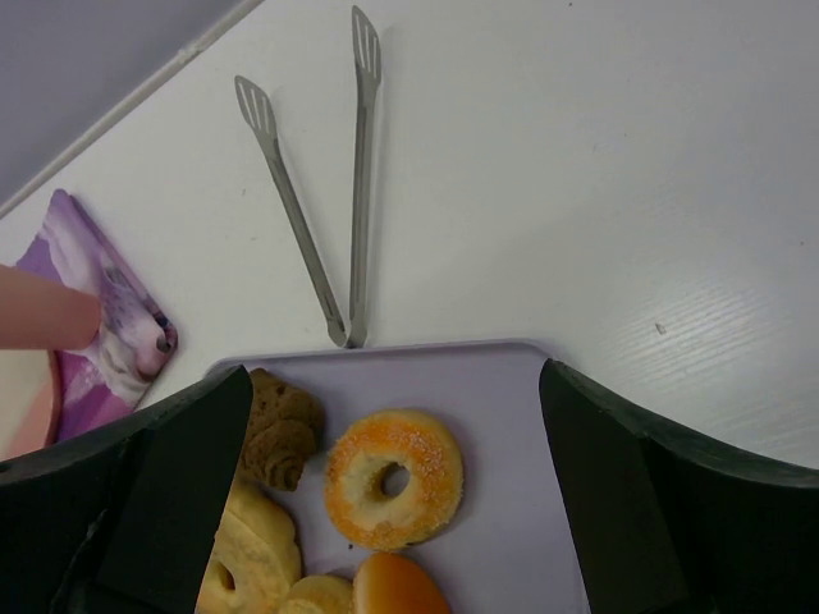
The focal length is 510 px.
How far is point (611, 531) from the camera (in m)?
0.099
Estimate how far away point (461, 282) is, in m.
0.352
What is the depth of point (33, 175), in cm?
64.4
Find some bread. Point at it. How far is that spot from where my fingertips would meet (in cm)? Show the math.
Where the fingertips would meet: pixel (394, 376), depth: about 14.9 cm
Bread: pixel (275, 429), depth: about 33.2 cm
Ahead = object depth - fingertip depth = 33.2 - 14.9 = 18.3 cm
Right of the fingertips: about -8.4 cm
Down from the fingertips: about 5.9 cm
Total distance = sqrt(ahead^2 + right^2 + down^2) = sqrt(18.3^2 + (-8.4)^2 + 5.9^2) = 21.0 cm
